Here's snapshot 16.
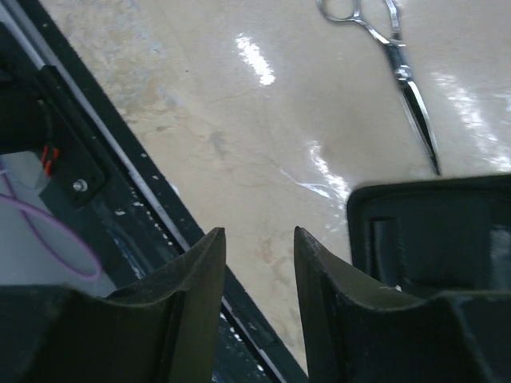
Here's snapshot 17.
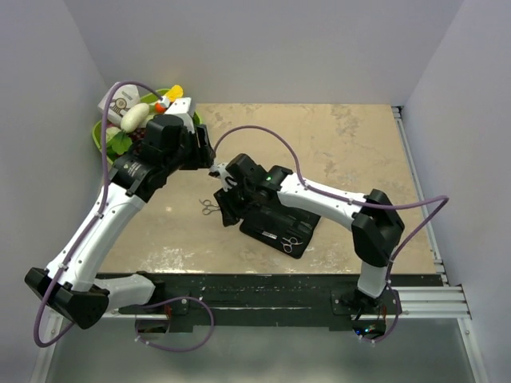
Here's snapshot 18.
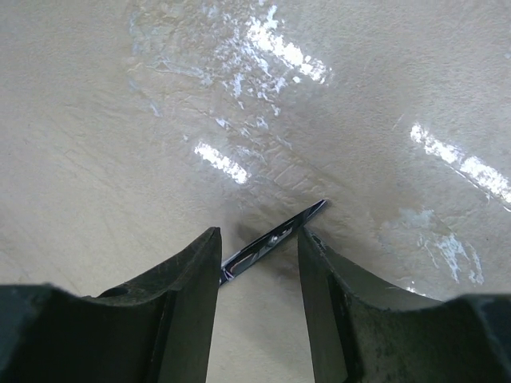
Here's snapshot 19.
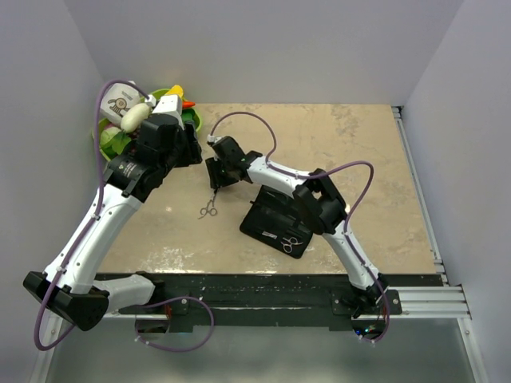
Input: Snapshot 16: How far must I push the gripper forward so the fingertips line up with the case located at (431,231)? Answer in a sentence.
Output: The case located at (431,231) is 37 mm ahead.
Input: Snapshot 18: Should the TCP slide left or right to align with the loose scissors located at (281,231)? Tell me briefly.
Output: Right.
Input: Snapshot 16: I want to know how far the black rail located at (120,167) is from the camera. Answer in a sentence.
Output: It's 319 mm away.
